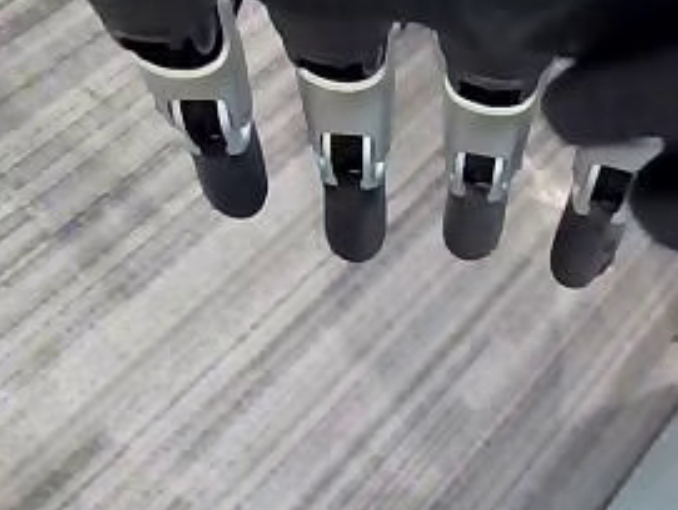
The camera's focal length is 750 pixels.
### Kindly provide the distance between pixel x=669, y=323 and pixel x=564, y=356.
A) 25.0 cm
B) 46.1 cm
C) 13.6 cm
C)

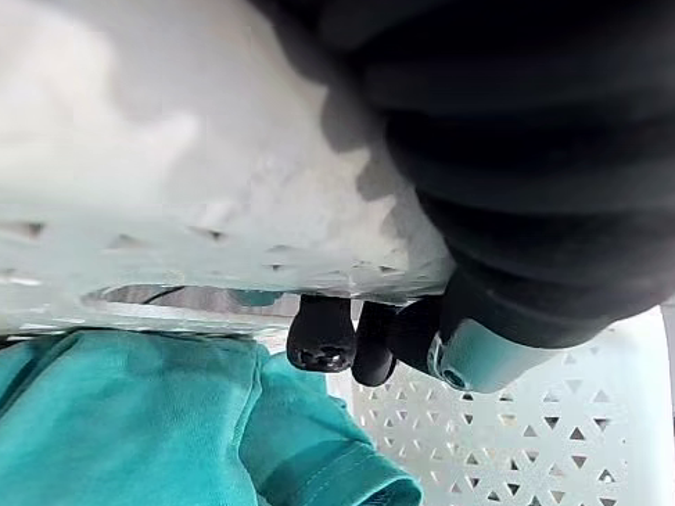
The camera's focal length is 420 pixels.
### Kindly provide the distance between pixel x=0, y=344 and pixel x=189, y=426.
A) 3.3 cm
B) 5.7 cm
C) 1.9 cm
B)

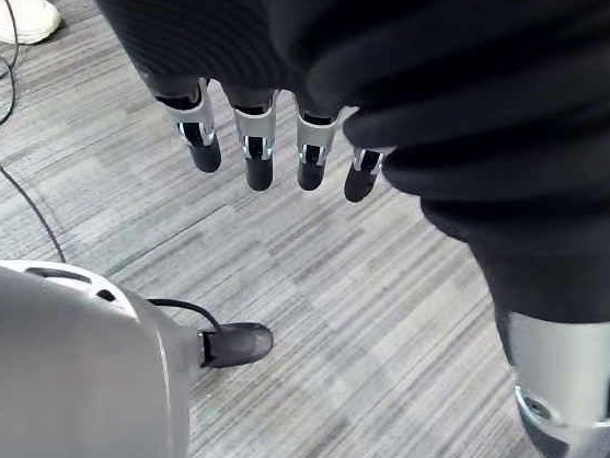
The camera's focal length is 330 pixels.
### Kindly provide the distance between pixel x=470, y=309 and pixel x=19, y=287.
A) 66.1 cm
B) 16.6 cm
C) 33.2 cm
A)

